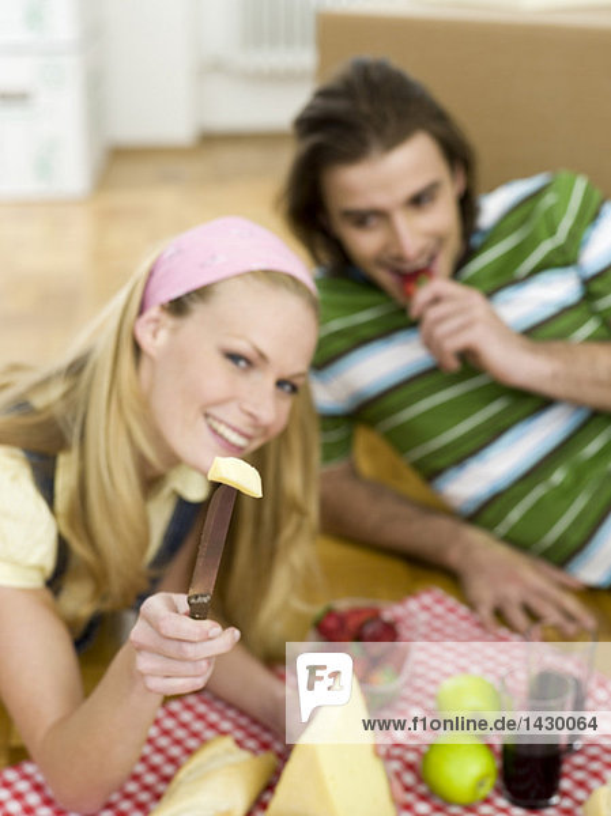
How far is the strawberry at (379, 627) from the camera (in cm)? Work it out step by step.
Edges: (357, 633), (398, 633)
Actual size: about 5.4 cm
Size in the image = 398 - 357 = 41 px
Focal length: about 1140 px
Depth = focal length * actual size / size in the image = 1140 * 5.4 / 41 = 150.1 cm
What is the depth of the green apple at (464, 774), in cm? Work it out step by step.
Edges: (421, 774), (497, 774)
Actual size: about 8.1 cm
Size in the image = 497 - 421 = 76 px
Depth = focal length * actual size / size in the image = 1140 * 8.1 / 76 = 121.5 cm
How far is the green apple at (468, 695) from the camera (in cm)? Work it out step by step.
Edges: (436, 697), (499, 695)
Actual size: about 7.2 cm
Size in the image = sqrt((499 - 436)^2 + (697 - 695)^2) = 63 px
Depth = focal length * actual size / size in the image = 1140 * 7.2 / 63 = 130.3 cm
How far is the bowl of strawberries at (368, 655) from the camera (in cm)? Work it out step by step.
Edges: (322, 611), (395, 700)
Actual size: about 15.0 cm
Size in the image = sqrt((395 - 322)^2 + (700 - 611)^2) = 115 px
Depth = focal length * actual size / size in the image = 1140 * 15.0 / 115 = 148.7 cm
